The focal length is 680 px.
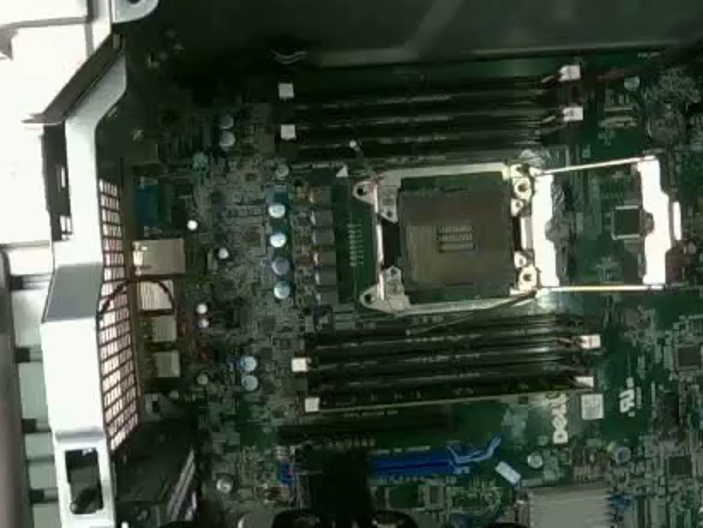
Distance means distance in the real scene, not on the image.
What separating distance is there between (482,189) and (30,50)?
0.234 metres

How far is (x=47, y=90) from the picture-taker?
0.197 metres

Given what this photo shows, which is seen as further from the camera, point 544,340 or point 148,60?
point 544,340

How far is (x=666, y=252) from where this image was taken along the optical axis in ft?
1.048

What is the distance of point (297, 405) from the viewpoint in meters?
0.352

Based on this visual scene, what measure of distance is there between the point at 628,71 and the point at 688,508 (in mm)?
236

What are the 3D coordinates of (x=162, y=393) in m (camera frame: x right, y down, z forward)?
(-0.096, 0.066, 0.334)

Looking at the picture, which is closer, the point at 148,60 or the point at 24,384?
the point at 148,60

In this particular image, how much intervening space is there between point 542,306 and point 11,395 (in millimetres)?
290

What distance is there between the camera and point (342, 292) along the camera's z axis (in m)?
0.354

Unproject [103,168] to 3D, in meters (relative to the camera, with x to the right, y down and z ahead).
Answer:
(-0.083, -0.032, 0.219)

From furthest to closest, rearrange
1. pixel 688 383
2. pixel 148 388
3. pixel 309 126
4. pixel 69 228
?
1. pixel 688 383
2. pixel 309 126
3. pixel 148 388
4. pixel 69 228

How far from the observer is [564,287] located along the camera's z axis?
1.168ft

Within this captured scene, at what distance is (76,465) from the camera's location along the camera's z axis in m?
0.197

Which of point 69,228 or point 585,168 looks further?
point 585,168

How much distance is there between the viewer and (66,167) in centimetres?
21.1

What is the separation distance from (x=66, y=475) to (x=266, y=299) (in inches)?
6.54

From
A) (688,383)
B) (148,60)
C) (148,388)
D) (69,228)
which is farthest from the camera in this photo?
(688,383)

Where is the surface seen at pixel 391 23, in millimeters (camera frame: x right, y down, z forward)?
(17, -103, 294)

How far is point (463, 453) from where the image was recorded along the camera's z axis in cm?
36.0

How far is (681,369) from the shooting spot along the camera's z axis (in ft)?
1.226

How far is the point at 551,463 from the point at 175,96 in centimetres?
27.7

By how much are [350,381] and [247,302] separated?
67mm
